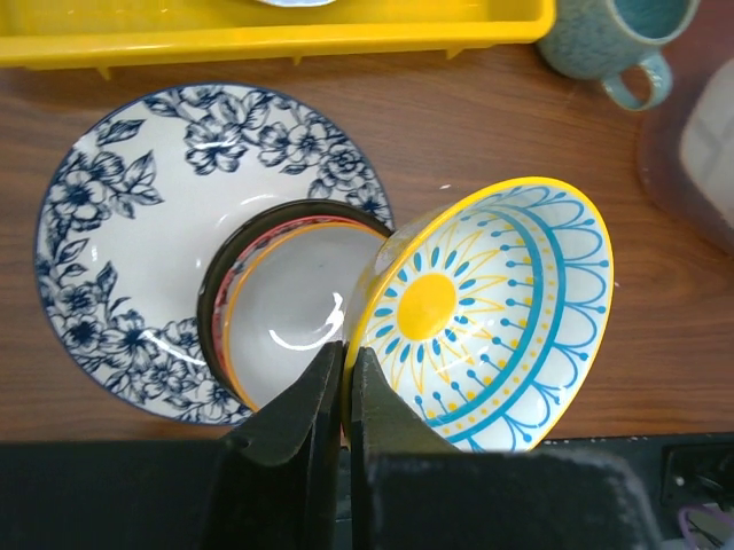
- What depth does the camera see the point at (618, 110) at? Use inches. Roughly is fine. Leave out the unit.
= 17
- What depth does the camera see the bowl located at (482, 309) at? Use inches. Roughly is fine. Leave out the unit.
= 8
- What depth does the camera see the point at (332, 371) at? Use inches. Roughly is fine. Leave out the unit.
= 4
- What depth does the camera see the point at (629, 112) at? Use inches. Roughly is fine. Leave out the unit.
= 17
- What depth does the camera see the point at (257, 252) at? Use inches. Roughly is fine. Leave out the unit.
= 9
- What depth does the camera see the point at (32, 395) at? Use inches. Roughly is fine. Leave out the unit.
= 12
